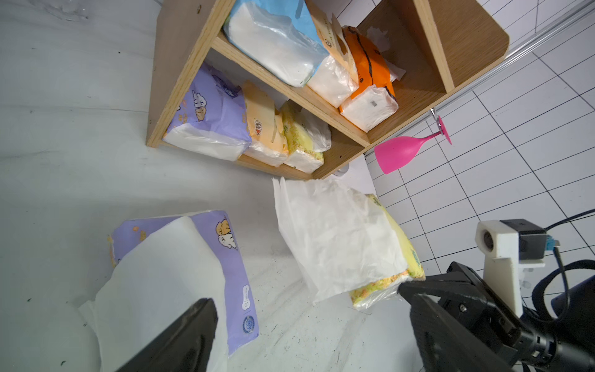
1. If you nudge a selection box from the purple pack at 207,128 to the bright orange pack at 372,68 on this image using arrow keys, do you press left or right?
right
2. With the camera held level facing north, which way from centre lies the purple pack at 207,128, west or east?
west
3. Cutting away the image from the top down, is the bright orange pack at 372,68 gone before the purple pack at 207,128?
yes
